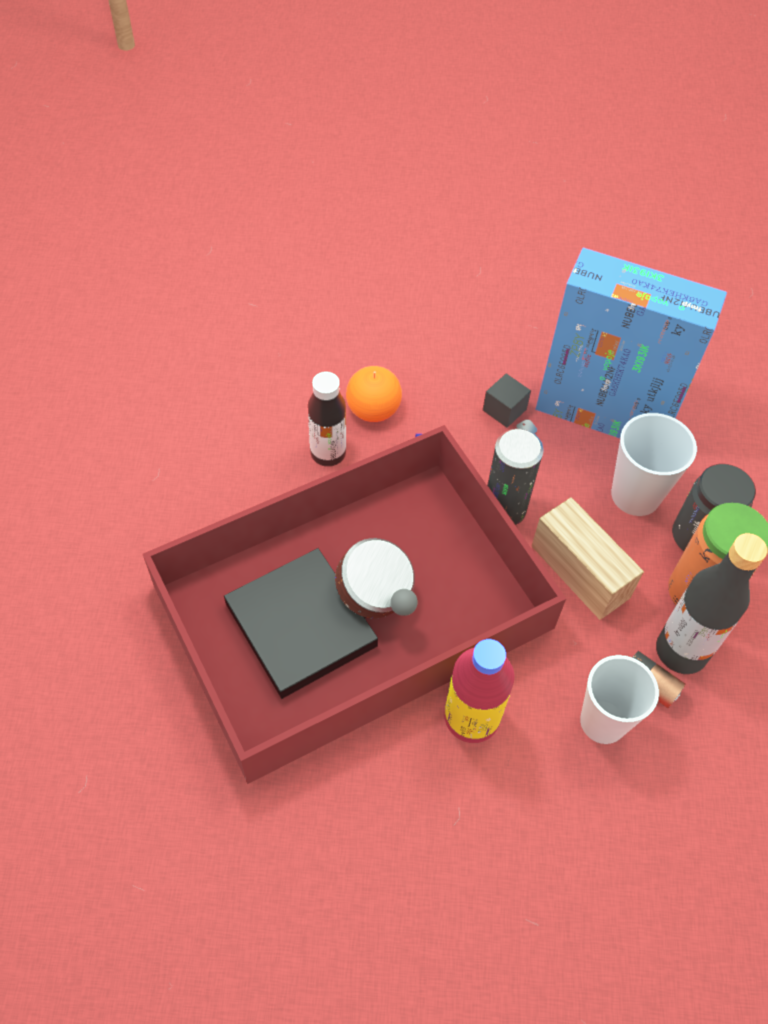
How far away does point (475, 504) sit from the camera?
1.21 meters

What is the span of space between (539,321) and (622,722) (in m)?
0.61

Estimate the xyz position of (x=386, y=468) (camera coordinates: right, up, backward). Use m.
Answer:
(0.003, 0.052, -1.212)

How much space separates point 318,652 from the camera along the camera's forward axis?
1.11 m

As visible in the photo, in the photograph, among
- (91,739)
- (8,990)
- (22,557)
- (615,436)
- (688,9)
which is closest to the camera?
(8,990)

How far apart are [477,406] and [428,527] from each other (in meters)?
0.20

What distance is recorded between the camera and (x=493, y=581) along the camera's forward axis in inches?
46.64

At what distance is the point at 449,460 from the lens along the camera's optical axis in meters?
1.23

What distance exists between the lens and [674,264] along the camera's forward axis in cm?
146.8

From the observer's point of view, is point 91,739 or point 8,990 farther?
point 91,739

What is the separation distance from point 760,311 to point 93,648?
99.3 cm

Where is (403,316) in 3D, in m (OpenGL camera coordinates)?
(0.027, 0.268, -1.401)

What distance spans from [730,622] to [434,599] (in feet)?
1.06

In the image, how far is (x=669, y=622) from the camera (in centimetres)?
110.1

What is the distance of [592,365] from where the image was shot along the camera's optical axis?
3.985 ft

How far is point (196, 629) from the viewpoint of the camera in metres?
1.14

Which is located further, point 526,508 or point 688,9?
point 688,9
